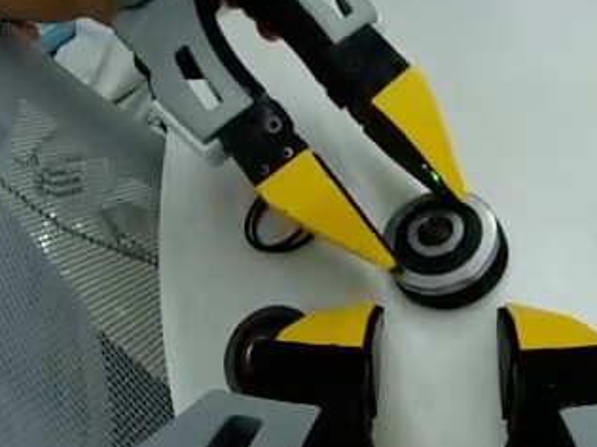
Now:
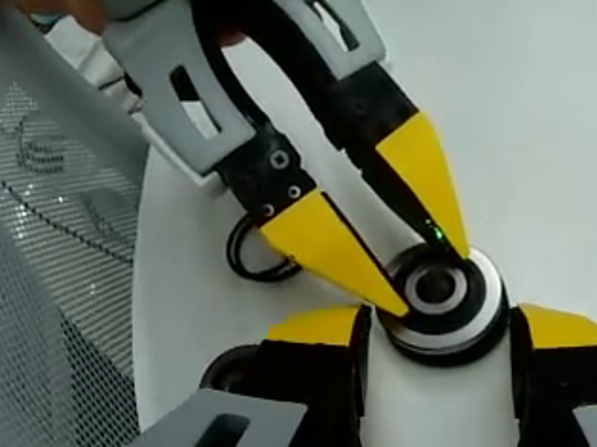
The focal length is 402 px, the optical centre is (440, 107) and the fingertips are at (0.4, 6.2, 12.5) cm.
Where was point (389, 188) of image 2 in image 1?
[386, 137]
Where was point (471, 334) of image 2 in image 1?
[469, 273]
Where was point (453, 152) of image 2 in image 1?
[446, 112]
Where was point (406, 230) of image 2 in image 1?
[405, 176]
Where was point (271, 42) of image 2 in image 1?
[270, 16]
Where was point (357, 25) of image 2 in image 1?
out of view
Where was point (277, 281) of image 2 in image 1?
[292, 250]
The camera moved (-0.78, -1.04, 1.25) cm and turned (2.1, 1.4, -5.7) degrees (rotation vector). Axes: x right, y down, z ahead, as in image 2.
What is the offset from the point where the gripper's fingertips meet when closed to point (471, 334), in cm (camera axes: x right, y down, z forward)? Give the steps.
Match in image 1: (469, 273)
Lens distortion: too large to triangulate
Depth ≈ 10.7 cm
Right of the camera ≈ 0.9 cm
Down from the camera ≈ 6.8 cm
From the fingertips = (right, down, depth) - fingertips = (0.9, 6.8, 10.7) - (0.4, 6.2, 12.5) = (0.5, 0.6, -1.8) cm
Between the fingers? yes
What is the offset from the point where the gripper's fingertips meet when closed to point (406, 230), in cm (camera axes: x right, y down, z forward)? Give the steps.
Match in image 1: (405, 176)
Lens distortion: too large to triangulate
Depth ≈ 16.3 cm
Right of the camera = (x - centre x) × depth / focal length = (406 - 440) × 16.3 / 402 = -1.4 cm
Down from the camera = (y - centre y) × depth / focal length = (230 - 107) × 16.3 / 402 = 5.0 cm
From the fingertips = (right, down, depth) - fingertips = (-1.4, 5.0, 16.3) - (0.4, 6.2, 12.5) = (-1.8, -1.2, 3.8) cm
Between the fingers? no
